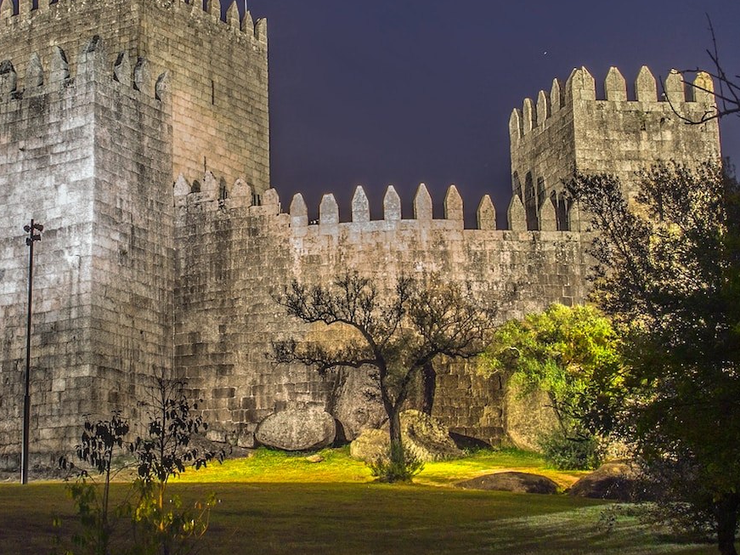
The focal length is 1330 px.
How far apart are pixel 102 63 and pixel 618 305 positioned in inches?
612

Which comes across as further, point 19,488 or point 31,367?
point 31,367

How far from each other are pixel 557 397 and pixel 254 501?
511 inches

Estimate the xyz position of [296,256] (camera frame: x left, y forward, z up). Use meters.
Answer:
(2.15, 38.26, 0.63)

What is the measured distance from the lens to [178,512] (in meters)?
14.7

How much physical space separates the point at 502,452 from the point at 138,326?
10473 millimetres

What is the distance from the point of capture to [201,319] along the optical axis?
3751 centimetres

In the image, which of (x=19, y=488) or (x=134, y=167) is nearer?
(x=19, y=488)

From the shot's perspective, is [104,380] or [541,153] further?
[541,153]

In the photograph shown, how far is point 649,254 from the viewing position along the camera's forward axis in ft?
119

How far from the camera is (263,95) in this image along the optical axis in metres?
47.4

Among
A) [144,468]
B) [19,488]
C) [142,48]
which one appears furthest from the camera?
[142,48]

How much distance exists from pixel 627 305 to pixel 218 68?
21.3 metres

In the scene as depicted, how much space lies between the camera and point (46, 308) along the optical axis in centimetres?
3465

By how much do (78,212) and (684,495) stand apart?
22378 mm

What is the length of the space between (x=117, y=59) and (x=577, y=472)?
55.3ft

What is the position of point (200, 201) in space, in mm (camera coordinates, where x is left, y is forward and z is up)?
(4947, 38542, 2237)

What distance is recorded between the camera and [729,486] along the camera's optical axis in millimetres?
9490

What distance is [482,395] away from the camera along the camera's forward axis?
38.1 meters

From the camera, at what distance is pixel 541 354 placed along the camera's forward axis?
36602 mm

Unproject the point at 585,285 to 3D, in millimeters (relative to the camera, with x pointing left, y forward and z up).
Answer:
(-6121, 38838, -180)

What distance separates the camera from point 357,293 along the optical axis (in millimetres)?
36961

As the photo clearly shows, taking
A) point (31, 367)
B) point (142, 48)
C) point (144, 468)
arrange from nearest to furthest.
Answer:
point (144, 468), point (31, 367), point (142, 48)
